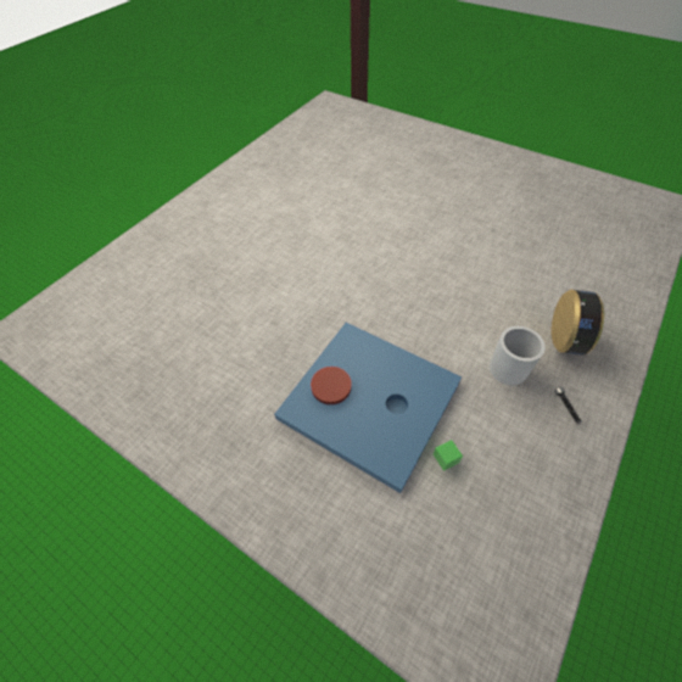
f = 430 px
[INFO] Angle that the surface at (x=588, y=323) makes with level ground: 41°
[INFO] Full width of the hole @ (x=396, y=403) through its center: 3 centimeters
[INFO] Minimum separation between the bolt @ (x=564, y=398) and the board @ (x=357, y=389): 12 centimeters
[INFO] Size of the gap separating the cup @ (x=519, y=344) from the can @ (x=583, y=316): 4 centimeters
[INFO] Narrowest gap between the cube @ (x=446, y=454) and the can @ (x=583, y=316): 20 centimeters
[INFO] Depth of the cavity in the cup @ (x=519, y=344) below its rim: 6 centimeters
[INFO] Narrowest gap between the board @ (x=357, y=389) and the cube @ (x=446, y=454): 1 centimeter
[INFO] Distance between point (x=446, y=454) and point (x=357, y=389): 14 centimeters
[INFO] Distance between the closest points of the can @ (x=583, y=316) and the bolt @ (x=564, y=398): 5 centimeters
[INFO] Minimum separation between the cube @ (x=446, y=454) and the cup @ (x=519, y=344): 12 centimeters
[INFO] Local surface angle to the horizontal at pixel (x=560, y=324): 90°
